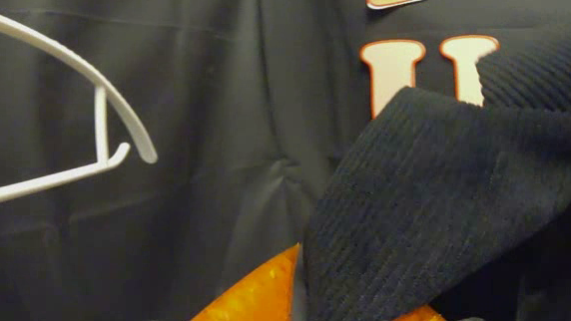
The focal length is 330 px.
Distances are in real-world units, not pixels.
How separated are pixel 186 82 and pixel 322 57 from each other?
0.37 meters

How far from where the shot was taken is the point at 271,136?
0.87 m

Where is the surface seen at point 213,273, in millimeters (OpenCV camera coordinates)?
(-176, 317, 719)

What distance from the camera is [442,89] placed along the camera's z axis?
0.61m

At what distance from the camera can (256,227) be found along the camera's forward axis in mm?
826

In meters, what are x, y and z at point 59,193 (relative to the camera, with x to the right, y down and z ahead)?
(-0.363, 0.083, 0.421)

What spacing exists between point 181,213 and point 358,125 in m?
0.48

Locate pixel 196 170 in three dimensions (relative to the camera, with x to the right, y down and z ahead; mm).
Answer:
(-191, 31, 670)

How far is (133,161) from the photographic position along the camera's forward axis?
54.1 centimetres

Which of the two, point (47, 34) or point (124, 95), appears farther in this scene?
point (124, 95)

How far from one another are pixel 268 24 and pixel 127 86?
486mm

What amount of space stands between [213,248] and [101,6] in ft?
2.04

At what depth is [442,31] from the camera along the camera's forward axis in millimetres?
582

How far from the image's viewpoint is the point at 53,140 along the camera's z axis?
1.335ft

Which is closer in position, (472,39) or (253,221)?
(472,39)

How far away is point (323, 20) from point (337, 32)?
68 millimetres

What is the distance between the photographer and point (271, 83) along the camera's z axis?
853 millimetres

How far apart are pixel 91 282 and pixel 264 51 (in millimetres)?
776

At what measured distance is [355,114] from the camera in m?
0.78

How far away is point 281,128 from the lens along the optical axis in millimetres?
870

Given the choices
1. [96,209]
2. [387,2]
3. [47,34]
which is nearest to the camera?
[47,34]

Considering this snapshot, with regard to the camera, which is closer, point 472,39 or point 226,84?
point 472,39

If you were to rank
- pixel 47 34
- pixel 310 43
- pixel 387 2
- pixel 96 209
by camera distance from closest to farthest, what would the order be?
pixel 47 34
pixel 96 209
pixel 387 2
pixel 310 43
